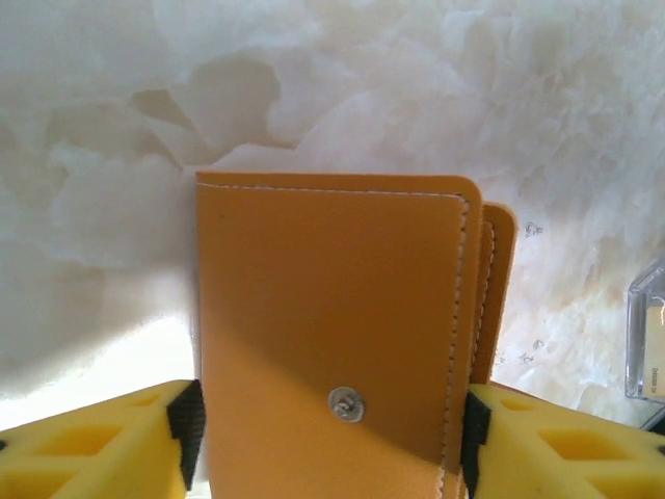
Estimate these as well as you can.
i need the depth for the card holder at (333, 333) It's about 3.7 in away.
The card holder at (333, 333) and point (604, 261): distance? Roughly 9.1 in.
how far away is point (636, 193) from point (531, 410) About 9.6 in, straight-line.
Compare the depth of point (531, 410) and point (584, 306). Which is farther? point (584, 306)
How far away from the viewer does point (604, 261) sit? The camera is 9.8 in from point (604, 261).
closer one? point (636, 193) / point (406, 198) Closer: point (406, 198)
